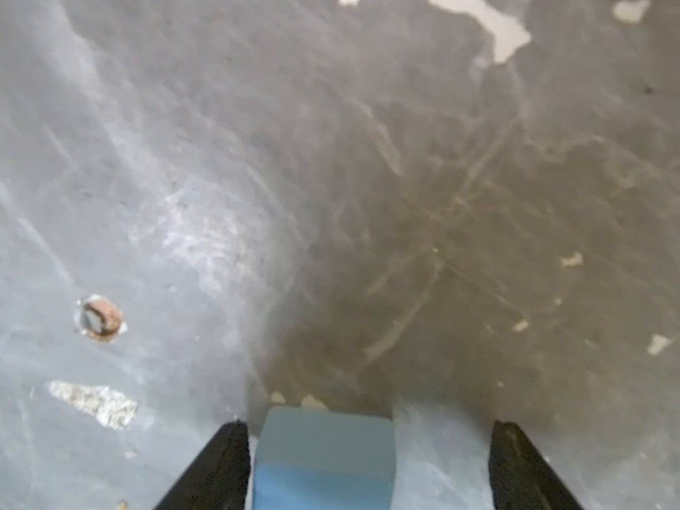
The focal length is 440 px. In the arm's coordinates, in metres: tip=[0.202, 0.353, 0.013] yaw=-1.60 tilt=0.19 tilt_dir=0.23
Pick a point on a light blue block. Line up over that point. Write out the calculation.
Light blue block: at (322, 486)
Spot straight below the gripper: (363, 447)
Offset right in the picture ≈ -0.007 m
Offset up in the picture ≈ 0.000 m
Picture right, in the arm's axes = (cos(yaw), sin(yaw)) = (cos(-1.60), sin(-1.60)) = (-0.029, -1.000)
Picture up, in the arm's axes = (-sin(yaw), cos(yaw)) = (1.000, -0.029)
Move = offset right · picture right + offset up · picture up = -0.007 · (-0.029, -1.000) + 0.000 · (1.000, -0.029) = (0.000, 0.007) m
Goal = tip + move = (0.202, 0.353) + (0.000, 0.007) = (0.202, 0.360) m
Length of the move = √(0.000² + 0.007²) = 0.007 m
Already lined up (within 0.02 m)? 0.007 < 0.02, so yes
